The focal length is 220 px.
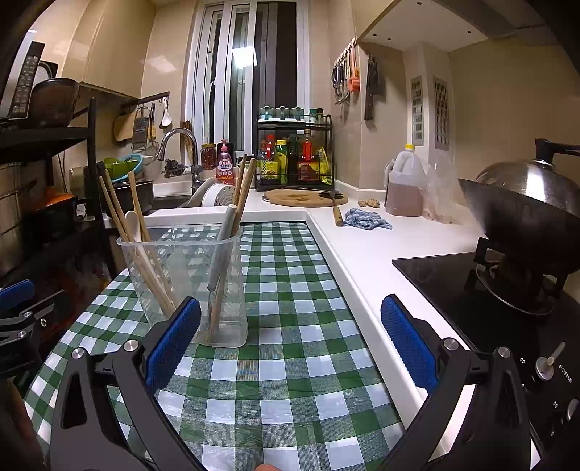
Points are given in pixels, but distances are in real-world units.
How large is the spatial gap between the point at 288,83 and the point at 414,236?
1173 mm

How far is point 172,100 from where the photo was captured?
40.16 inches

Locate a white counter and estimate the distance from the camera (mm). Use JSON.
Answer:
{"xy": [369, 246], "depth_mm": 443}

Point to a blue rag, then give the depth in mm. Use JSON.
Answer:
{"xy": [366, 219], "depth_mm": 557}

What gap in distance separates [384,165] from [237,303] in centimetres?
79.9

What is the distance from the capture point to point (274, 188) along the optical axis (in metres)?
1.10

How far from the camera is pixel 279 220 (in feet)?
2.42

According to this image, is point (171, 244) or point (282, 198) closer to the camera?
point (171, 244)

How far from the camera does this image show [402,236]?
0.50 metres

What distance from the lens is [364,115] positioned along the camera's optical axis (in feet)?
2.37

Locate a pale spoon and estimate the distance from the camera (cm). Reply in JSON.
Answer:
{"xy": [132, 221], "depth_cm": 22.6}

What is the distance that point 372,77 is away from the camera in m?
0.66

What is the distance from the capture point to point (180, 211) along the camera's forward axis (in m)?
0.75

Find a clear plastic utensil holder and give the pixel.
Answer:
(189,286)

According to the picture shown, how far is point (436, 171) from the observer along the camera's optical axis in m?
0.57

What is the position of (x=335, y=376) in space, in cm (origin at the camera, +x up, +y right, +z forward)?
(-16.1, 5.2, 21.8)

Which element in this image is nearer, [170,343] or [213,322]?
[170,343]

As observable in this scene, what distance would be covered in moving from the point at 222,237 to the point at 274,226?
0.51 metres

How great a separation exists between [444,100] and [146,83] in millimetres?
1612

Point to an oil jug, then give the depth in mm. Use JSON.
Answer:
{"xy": [404, 184], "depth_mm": 652}

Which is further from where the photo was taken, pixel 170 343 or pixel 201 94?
pixel 201 94

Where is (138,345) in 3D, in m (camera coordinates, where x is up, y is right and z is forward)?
(-0.041, -0.057, 0.063)
